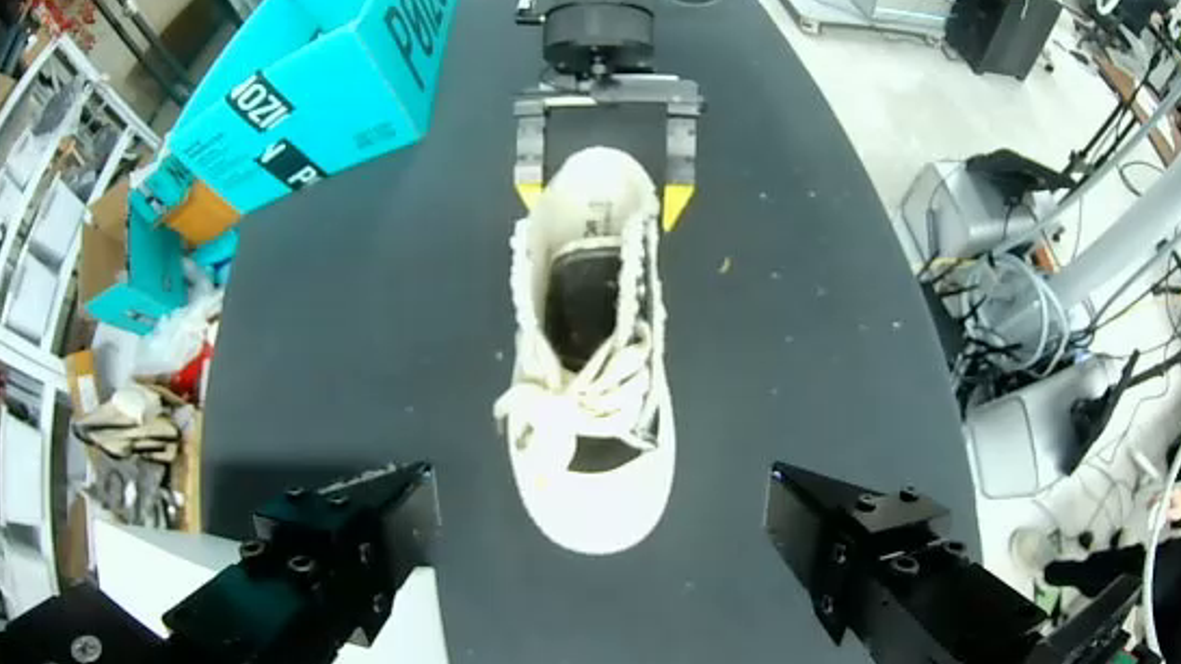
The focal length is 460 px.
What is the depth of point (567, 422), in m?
0.215
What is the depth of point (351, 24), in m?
0.285
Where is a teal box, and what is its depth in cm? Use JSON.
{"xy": [323, 83], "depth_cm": 32.3}
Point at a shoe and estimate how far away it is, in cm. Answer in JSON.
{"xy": [582, 414], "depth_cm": 21.6}
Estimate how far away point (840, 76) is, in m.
1.359
